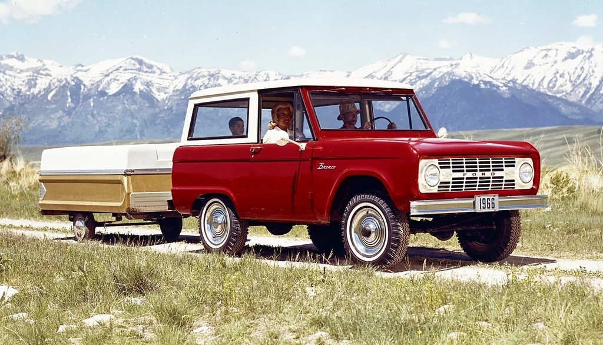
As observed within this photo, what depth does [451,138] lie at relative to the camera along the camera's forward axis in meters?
10.5

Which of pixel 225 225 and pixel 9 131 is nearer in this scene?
pixel 225 225

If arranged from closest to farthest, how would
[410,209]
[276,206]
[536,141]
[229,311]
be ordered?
[229,311]
[410,209]
[276,206]
[536,141]

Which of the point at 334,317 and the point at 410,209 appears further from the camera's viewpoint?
the point at 410,209

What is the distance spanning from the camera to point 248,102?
11.6 meters

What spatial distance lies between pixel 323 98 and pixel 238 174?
1.51 meters

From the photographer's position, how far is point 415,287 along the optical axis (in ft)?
24.8

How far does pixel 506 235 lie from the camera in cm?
1065

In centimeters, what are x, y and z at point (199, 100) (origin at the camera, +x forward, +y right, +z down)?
(1252, -141, -99)

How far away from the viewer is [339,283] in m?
7.98

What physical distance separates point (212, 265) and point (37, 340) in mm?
3025

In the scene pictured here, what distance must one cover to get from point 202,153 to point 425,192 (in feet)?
12.2

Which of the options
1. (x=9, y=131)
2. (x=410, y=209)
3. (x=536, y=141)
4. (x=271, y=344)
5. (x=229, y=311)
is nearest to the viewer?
(x=271, y=344)

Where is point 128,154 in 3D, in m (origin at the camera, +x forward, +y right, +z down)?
(13.95, -2.68, -0.28)

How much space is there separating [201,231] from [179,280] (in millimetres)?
3506

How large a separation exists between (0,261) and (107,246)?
1882mm

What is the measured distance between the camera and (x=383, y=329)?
630 cm

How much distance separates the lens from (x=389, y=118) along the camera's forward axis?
11.3m

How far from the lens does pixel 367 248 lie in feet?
32.3

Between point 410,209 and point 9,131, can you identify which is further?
point 9,131

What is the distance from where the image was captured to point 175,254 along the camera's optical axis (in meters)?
10.8

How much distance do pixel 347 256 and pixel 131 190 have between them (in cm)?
432

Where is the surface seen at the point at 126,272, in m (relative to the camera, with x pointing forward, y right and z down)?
(9.09, -1.76, 1.01)
